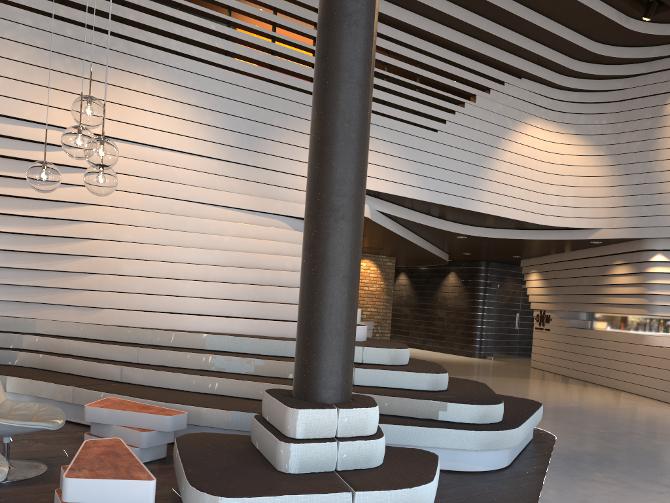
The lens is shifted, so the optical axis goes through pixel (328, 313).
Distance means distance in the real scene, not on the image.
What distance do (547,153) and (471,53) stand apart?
2.33 meters

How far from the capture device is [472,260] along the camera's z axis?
16340mm

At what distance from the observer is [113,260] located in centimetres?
611

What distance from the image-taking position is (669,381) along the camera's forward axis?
31.5 ft

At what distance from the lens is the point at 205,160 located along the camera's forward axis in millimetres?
6661

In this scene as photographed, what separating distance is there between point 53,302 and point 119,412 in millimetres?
2388

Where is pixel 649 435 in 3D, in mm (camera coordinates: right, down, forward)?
(3754, 1423, 6744)

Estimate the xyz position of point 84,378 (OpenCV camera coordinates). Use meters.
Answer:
(-2.46, 0.65, 5.84)

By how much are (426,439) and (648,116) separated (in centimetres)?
788

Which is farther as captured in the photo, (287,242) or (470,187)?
(470,187)

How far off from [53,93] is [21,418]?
3.43 meters

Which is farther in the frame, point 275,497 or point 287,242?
point 287,242

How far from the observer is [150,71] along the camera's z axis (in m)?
6.25

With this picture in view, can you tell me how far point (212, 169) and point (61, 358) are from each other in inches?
106

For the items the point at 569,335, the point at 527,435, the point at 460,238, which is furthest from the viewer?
the point at 569,335

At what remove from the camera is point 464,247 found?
13.0m

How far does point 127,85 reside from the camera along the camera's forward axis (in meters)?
6.13

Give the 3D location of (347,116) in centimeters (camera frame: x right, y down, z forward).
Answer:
(11, -117, 344)

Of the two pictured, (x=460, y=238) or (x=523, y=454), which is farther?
(x=460, y=238)

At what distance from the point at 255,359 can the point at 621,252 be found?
7830mm

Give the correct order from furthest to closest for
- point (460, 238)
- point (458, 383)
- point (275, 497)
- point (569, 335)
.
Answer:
point (569, 335)
point (460, 238)
point (458, 383)
point (275, 497)

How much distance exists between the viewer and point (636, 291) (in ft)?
33.6

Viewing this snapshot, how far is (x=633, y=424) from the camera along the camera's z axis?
7400 mm
